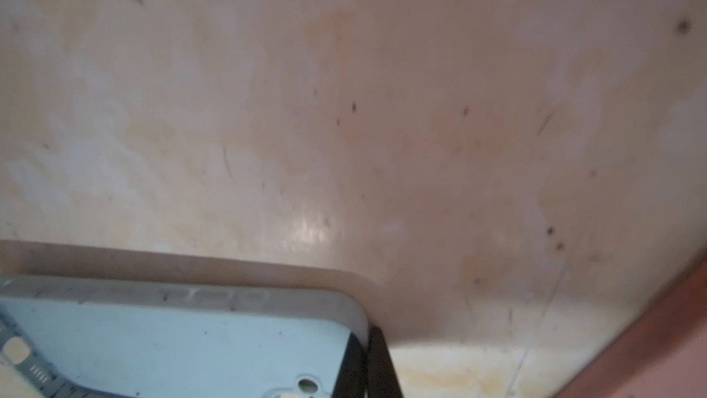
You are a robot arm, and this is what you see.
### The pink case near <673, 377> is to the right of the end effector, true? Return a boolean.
true

